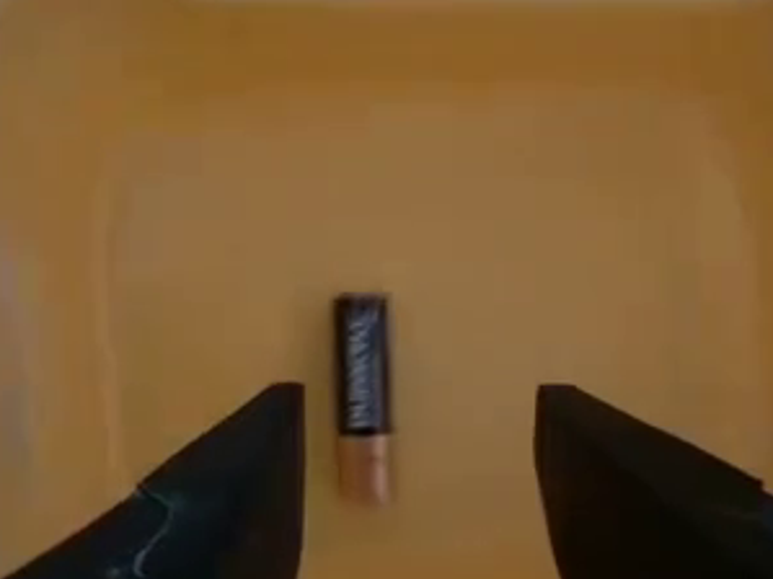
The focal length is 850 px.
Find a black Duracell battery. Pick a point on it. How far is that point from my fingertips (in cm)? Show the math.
Where the fingertips would meet: at (416, 421), depth: about 10.9 cm
Black Duracell battery: at (360, 308), depth: about 20.9 cm
Forward = object depth - fingertip depth = 20.9 - 10.9 = 10.0 cm
Right of the fingertips: about -0.4 cm
Down from the fingertips: about -1.1 cm
Total distance = sqrt(forward^2 + right^2 + down^2) = sqrt(10.0^2 + (-0.4)^2 + (-1.1)^2) = 10.1 cm
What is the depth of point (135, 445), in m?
0.20
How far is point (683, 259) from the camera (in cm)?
23.3
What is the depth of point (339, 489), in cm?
21.0
